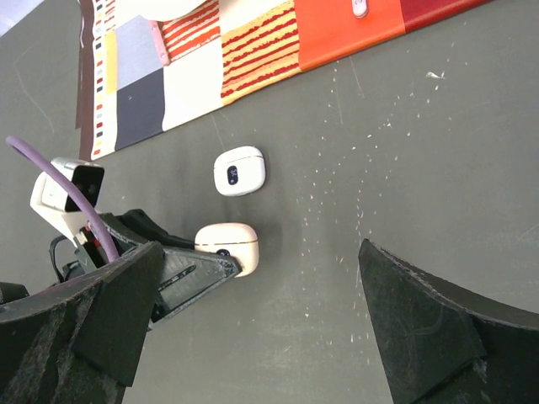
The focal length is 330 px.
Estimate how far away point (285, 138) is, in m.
0.315
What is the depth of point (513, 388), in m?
0.061
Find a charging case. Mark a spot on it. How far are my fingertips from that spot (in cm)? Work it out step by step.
Where the fingertips would meet: pixel (261, 249), depth ≈ 14.9 cm
Charging case: pixel (238, 168), depth ≈ 30.8 cm
Forward = object depth - fingertip depth = 30.8 - 14.9 = 15.9 cm
Right of the fingertips ≈ -2.5 cm
Down from the fingertips ≈ -5.4 cm
Total distance = sqrt(forward^2 + right^2 + down^2) = sqrt(15.9^2 + (-2.5)^2 + (-5.4)^2) = 17.0 cm
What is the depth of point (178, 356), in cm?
34.7
